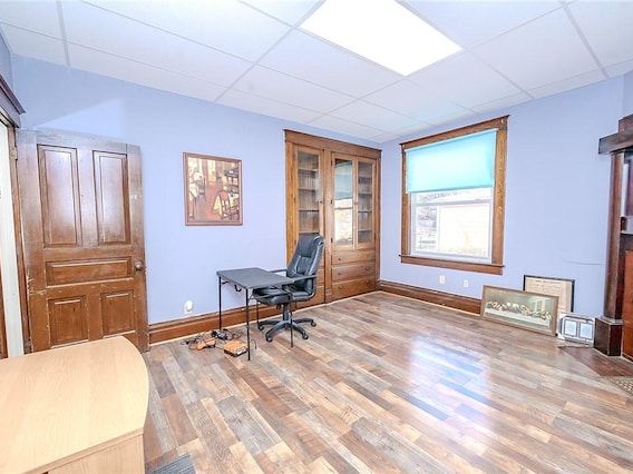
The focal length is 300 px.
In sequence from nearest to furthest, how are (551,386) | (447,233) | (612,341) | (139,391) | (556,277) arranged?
(139,391) < (551,386) < (612,341) < (556,277) < (447,233)

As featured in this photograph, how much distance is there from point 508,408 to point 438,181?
114 inches

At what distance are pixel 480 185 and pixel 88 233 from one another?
414cm

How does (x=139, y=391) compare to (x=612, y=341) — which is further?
(x=612, y=341)

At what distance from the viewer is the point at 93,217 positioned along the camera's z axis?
2.68m

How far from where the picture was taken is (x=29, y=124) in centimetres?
253

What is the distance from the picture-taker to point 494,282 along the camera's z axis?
3564mm

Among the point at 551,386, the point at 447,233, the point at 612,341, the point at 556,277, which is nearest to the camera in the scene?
the point at 551,386

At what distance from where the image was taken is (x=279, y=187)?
3.87 metres

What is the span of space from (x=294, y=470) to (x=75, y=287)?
2.36 metres

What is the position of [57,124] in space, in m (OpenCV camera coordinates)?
(-2.17, -0.95, 2.63)

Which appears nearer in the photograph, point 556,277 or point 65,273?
point 65,273

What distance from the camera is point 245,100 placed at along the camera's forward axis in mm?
3246

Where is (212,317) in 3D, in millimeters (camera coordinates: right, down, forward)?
(-1146, 898, 3389)

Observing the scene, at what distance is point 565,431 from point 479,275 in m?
2.21

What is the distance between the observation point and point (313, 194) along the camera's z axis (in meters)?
4.28

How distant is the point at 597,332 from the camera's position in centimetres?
265

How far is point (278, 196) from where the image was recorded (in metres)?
3.87

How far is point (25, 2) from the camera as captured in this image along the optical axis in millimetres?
1855

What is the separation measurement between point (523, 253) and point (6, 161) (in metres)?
4.84

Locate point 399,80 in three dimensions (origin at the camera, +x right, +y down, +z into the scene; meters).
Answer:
(0.77, -1.44, 2.70)

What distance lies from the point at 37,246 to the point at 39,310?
0.52 m

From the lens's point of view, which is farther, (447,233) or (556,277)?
(447,233)
